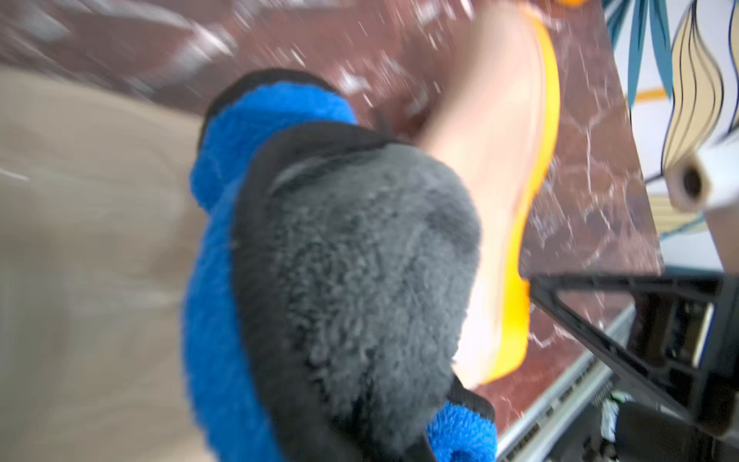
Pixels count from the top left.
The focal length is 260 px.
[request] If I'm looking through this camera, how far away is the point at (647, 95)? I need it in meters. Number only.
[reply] 0.416
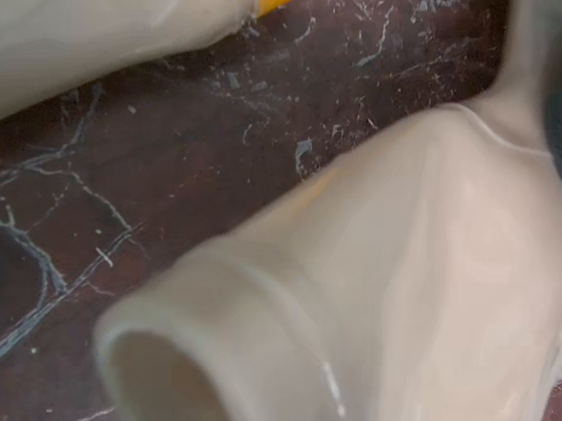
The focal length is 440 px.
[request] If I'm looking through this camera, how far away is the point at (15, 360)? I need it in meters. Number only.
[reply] 0.193
